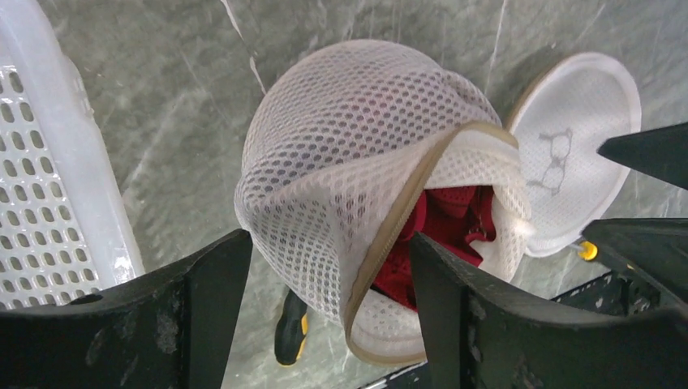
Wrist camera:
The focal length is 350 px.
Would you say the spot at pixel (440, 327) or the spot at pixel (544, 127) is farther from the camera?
The spot at pixel (544, 127)

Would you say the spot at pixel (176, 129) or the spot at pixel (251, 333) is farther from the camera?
The spot at pixel (251, 333)

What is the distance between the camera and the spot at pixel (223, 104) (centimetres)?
22.4 cm

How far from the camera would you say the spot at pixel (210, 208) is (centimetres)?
24.8 cm

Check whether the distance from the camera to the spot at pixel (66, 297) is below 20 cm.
No

